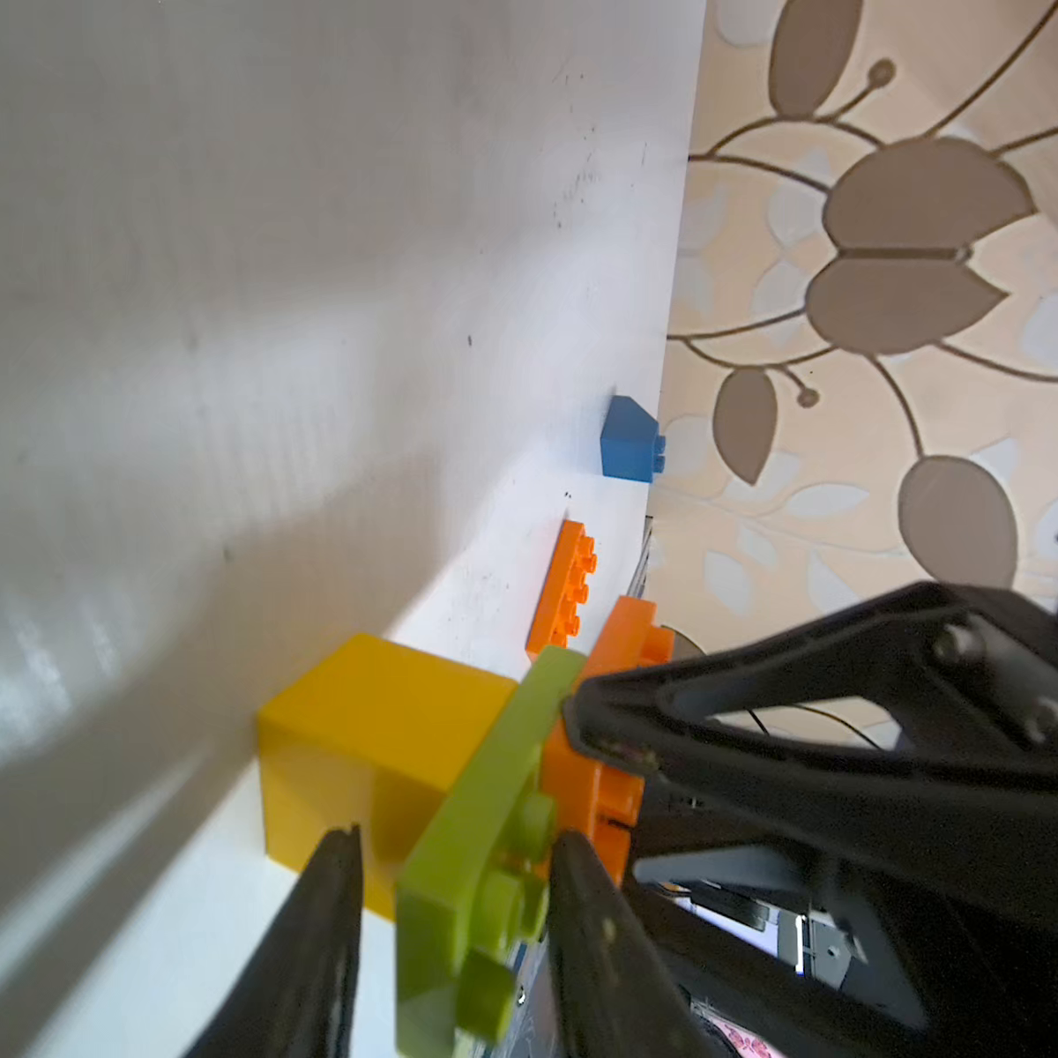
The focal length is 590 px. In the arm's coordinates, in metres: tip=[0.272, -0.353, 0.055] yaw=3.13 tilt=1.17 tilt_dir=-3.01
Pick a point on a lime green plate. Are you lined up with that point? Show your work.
Lime green plate: at (485, 806)
Spot straight below the gripper: (308, 804)
Offset right in the picture ≈ -0.005 m (as if seen from straight overhead; perspective puts the point's pixel right of the landing spot)
Offset up in the picture ≈ 0.017 m
Picture right, in the arm's axes = (cos(yaw), sin(yaw)) = (cos(3.13), sin(3.13)) = (-1.000, 0.012)
Picture up, in the arm's axes = (-sin(yaw), cos(yaw)) = (-0.012, -1.000)
Move = offset right × picture right + offset up × picture up = -0.005 × (-1.000, 0.012) + 0.017 × (-0.012, -1.000) = (0.005, -0.017) m
Target = tip + move = (0.272, -0.353) + (0.005, -0.017) = (0.277, -0.370) m
Length of the move = √(0.005² + (-0.017)²) = 0.018 m
Lined up (within 0.02 m)? 0.018 < 0.02, so yes
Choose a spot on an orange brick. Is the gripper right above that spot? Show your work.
Orange brick: at (588, 786)
Spot straight below the gripper: (308, 804)
Offset right in the picture ≈ 0.012 m
Offset up in the picture ≈ 0.010 m
Picture right, in the arm's axes = (cos(yaw), sin(yaw)) = (cos(3.13), sin(3.13)) = (-1.000, 0.012)
Picture up, in the arm's axes = (-sin(yaw), cos(yaw)) = (-0.012, -1.000)
Move = offset right × picture right + offset up × picture up = 0.012 × (-1.000, 0.012) + 0.010 × (-0.012, -1.000) = (-0.012, -0.010) m
Target = tip + move = (0.272, -0.353) + (-0.012, -0.010) = (0.260, -0.363) m
Length of the move = √((-0.012)² + (-0.010)²) = 0.016 m
Lined up (within 0.02 m)? 0.016 < 0.02, so yes
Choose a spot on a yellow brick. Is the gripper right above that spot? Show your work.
Yellow brick: at (375, 733)
Spot straight below the gripper: (308, 804)
Offset right in the picture ≈ 0.003 m
Offset up in the picture ≈ 0.016 m
Picture right, in the arm's axes = (cos(yaw), sin(yaw)) = (cos(3.13), sin(3.13)) = (-1.000, 0.012)
Picture up, in the arm's axes = (-sin(yaw), cos(yaw)) = (-0.012, -1.000)
Move = offset right × picture right + offset up × picture up = 0.003 × (-1.000, 0.012) + 0.016 × (-0.012, -1.000) = (-0.003, -0.016) m
Target = tip + move = (0.272, -0.353) + (-0.003, -0.016) = (0.269, -0.369) m
Length of the move = √((-0.003)² + (-0.016)²) = 0.016 m
Lined up (within 0.02 m)? 0.016 < 0.02, so yes
